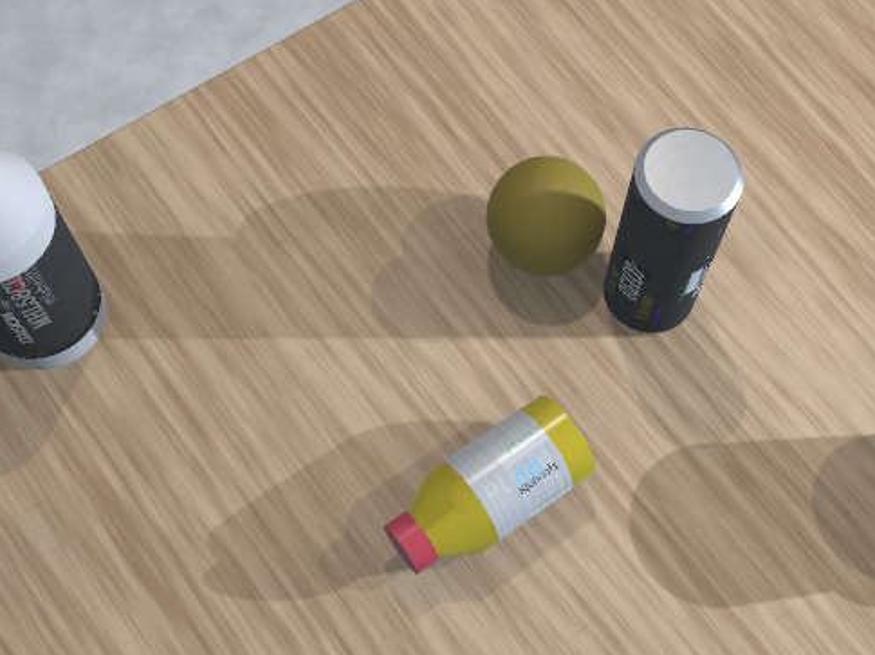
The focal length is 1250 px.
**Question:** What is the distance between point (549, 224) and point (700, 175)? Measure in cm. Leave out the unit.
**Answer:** 10

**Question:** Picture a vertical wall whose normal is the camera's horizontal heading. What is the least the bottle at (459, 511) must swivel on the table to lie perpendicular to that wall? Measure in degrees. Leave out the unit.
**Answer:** 55

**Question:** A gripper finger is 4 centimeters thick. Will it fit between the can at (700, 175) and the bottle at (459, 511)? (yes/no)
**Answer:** Yes

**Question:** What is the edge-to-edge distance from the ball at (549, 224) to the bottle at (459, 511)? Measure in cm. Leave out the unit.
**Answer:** 7

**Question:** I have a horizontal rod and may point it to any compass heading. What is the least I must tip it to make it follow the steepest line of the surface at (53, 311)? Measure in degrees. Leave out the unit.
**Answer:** 90

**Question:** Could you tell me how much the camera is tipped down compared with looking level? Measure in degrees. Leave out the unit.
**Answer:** 65

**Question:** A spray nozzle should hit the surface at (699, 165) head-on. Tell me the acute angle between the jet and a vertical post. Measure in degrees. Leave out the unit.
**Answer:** 0

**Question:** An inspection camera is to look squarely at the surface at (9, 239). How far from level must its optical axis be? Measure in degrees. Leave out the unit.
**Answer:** 30

